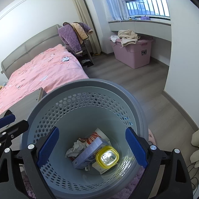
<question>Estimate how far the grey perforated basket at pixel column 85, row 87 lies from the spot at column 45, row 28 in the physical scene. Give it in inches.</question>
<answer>About 95.5 inches.</answer>
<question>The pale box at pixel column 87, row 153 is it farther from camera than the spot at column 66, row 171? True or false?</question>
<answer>True.</answer>
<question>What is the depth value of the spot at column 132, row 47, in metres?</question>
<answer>About 1.089 metres.</answer>
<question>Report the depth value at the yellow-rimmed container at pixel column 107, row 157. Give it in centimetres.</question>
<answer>About 26.9 centimetres.</answer>
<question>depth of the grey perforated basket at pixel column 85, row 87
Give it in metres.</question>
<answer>About 0.236 metres.</answer>
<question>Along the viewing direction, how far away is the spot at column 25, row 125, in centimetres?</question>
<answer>About 11.0 centimetres.</answer>
